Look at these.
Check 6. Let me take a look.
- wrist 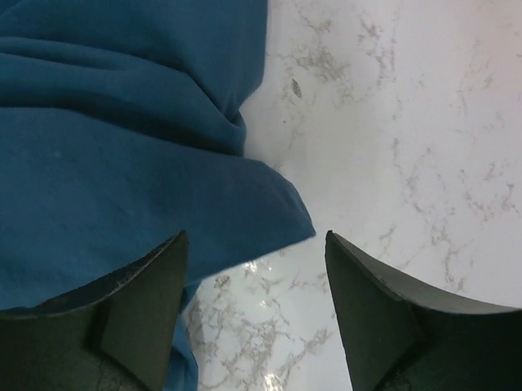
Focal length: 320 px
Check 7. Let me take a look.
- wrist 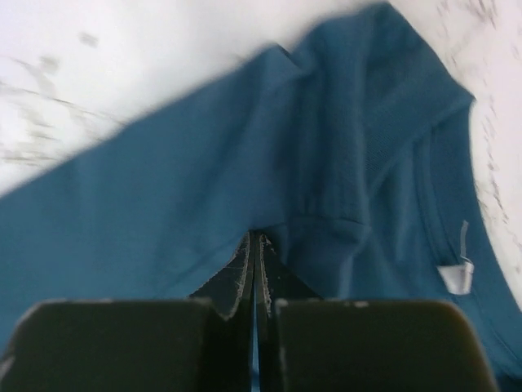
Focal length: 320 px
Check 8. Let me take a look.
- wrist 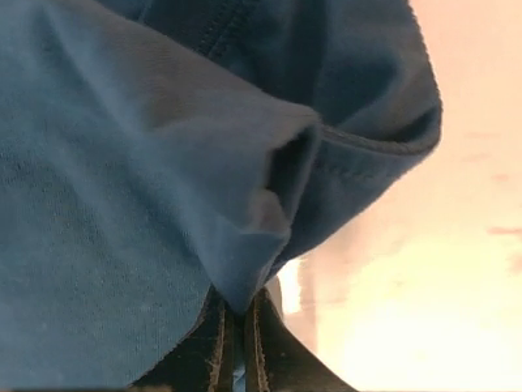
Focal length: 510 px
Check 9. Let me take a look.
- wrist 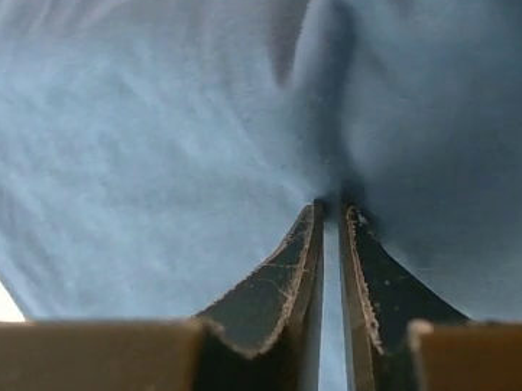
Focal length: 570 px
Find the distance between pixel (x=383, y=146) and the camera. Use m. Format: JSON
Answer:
{"answer_m": 0.129}
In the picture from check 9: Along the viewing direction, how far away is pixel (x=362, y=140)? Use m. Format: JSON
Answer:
{"answer_m": 0.131}
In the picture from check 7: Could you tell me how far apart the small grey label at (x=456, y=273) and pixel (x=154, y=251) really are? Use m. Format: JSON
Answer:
{"answer_m": 0.156}
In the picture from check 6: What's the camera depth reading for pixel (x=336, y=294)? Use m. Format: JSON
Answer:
{"answer_m": 0.126}
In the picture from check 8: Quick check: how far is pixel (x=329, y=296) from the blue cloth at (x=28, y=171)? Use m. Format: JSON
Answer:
{"answer_m": 0.103}
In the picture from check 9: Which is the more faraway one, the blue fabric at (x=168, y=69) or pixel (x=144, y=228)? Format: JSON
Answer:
{"answer": "pixel (x=144, y=228)"}
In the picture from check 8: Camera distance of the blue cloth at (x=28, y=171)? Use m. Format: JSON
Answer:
{"answer_m": 0.154}
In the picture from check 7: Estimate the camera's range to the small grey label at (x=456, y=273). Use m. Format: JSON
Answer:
{"answer_m": 0.159}
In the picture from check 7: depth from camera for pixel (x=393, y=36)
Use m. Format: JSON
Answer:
{"answer_m": 0.152}
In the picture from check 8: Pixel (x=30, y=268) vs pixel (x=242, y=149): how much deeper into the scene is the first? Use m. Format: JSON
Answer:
{"answer_m": 0.035}
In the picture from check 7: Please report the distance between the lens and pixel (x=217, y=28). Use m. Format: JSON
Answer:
{"answer_m": 0.166}
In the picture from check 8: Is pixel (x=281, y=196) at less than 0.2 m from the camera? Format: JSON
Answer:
{"answer": true}
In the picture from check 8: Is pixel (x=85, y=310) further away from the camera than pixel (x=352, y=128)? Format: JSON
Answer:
{"answer": true}
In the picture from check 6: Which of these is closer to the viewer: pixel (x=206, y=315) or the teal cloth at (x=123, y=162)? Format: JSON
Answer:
{"answer": "teal cloth at (x=123, y=162)"}
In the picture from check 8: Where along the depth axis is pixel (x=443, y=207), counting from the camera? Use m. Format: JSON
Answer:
{"answer_m": 0.157}
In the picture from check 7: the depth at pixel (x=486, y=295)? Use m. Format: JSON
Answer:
{"answer_m": 0.163}
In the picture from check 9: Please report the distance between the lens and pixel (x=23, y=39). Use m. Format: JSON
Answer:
{"answer_m": 0.174}
